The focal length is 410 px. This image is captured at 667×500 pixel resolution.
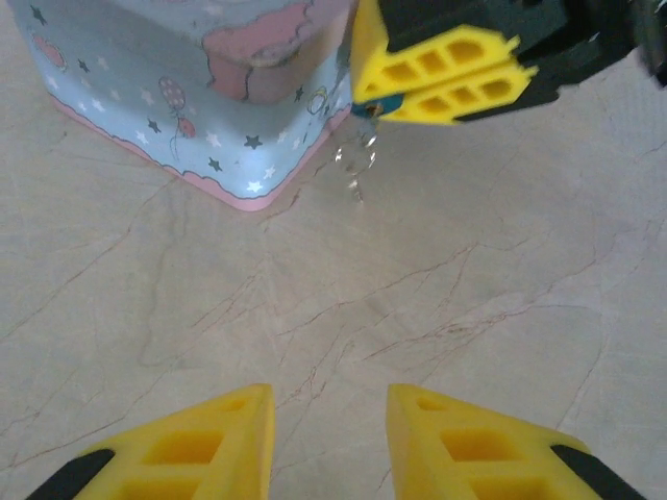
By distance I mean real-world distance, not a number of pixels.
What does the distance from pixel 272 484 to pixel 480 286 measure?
0.117 metres

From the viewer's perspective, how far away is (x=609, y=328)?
18.3 cm

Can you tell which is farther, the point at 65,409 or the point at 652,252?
the point at 652,252

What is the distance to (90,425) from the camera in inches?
5.05

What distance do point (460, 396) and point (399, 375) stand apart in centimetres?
2.4

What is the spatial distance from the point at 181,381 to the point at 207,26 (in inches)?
4.59

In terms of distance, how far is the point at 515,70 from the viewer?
5.15 inches

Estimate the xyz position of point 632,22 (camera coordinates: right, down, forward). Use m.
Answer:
(0.087, -0.066, 0.116)

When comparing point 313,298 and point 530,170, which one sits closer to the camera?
point 313,298

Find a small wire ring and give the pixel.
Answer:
(355, 161)

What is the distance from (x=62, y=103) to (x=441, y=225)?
0.188 meters

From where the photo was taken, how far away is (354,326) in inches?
6.39

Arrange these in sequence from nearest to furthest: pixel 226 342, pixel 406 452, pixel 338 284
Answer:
1. pixel 406 452
2. pixel 226 342
3. pixel 338 284

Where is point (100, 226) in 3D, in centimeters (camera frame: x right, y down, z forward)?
(-9.3, -1.0, 16.7)

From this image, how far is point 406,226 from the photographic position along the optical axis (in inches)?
7.67

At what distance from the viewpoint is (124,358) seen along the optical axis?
0.141 metres

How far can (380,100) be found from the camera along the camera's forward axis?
0.159m

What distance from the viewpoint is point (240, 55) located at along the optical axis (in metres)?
0.121
